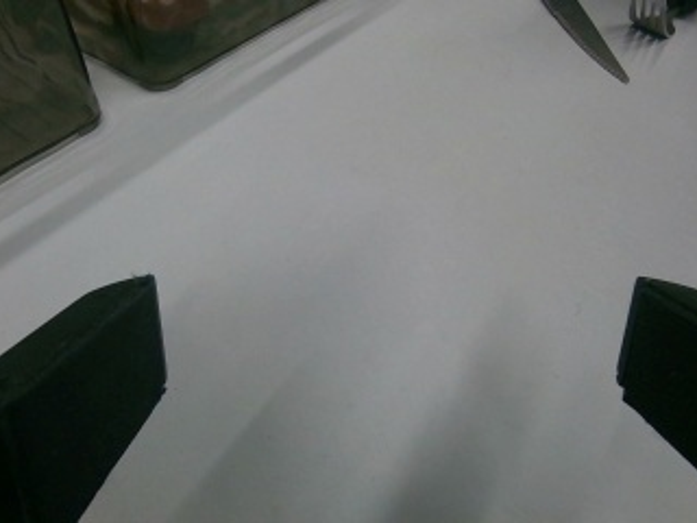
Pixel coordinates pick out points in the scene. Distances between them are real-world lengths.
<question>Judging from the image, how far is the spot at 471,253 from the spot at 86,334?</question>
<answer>~130 mm</answer>
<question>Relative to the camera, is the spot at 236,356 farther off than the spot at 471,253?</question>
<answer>No</answer>
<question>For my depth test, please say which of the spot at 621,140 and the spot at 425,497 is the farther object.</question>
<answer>The spot at 621,140</answer>
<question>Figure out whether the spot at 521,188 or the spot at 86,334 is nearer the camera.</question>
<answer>The spot at 86,334</answer>
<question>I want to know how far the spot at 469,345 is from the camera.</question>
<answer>~145 mm</answer>
